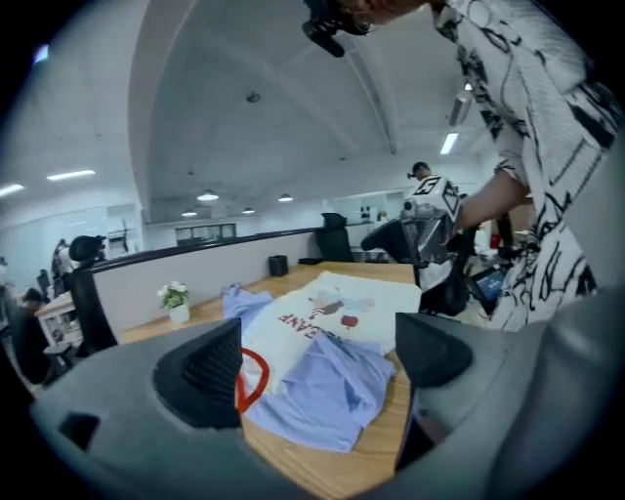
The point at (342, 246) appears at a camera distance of 1.44 m.
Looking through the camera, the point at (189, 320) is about 0.41 m away.
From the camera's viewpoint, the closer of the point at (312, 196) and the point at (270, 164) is the point at (270, 164).
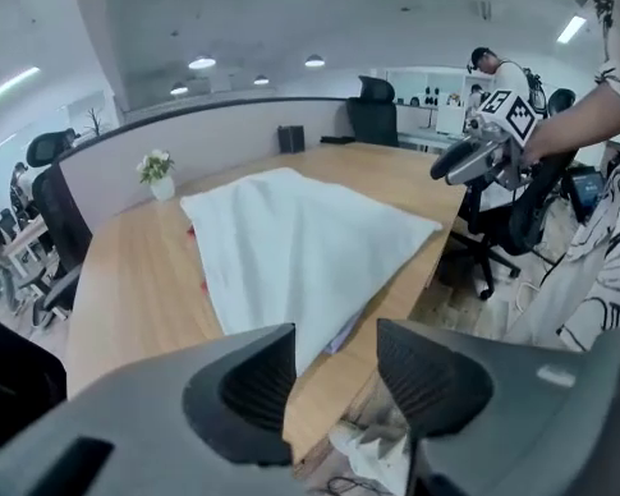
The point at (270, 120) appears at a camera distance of 0.76 m.
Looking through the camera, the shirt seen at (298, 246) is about 0.27 m away.
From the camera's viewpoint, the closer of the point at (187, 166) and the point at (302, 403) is the point at (302, 403).
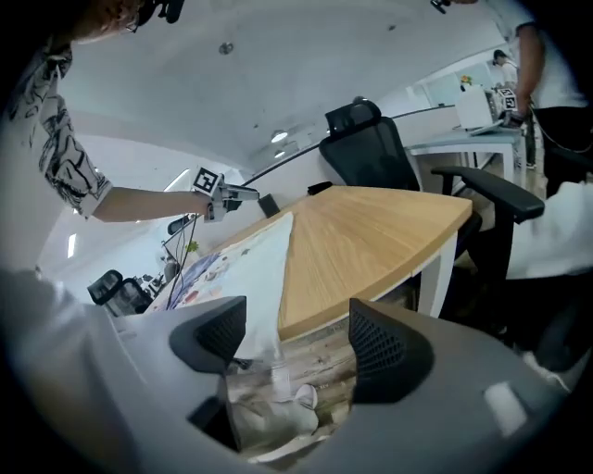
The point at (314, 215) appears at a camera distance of 0.43 m.
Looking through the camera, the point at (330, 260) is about 0.21 m away.
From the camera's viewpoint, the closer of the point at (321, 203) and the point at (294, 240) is the point at (294, 240).
